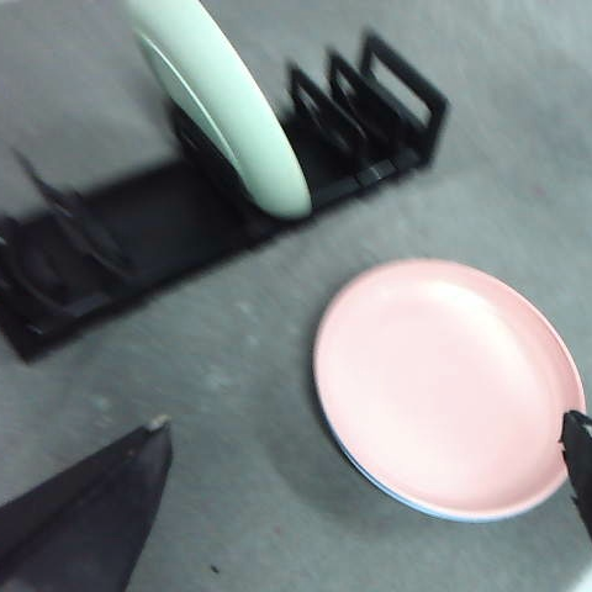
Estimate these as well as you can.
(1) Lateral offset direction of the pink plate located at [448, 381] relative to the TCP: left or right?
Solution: right
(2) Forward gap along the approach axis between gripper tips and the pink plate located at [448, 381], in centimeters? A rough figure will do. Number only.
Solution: 28
